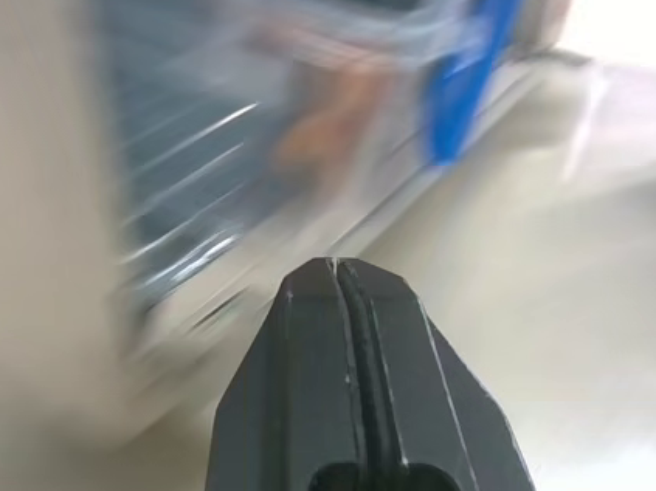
Question: Given 8 inches, is the spot at column 545, row 466 nearer the camera than that? (yes/no)
Answer: Yes.

Question: What depth would a depth sensor at the camera report for the spot at column 504, row 290 in inches? Roughly is fine. Digits only.
Answer: 8

Question: Tell me the distance from the viewpoint to the spot at column 600, row 67. In inches, please. Roughly is fine. Digits only.
Answer: 14

Question: How far is the spot at column 645, row 442 from me, looking through this camera in inches? Roughly is fine. Digits only.
Answer: 6

Question: What's the range from the camera to the spot at column 509, row 147 in inches? Roughly is fine. Digits only.
Answer: 11

Question: What distance separates the spot at column 509, row 147 from the spot at column 545, row 466 in inches? Roughly is fine. Digits only.
Answer: 7

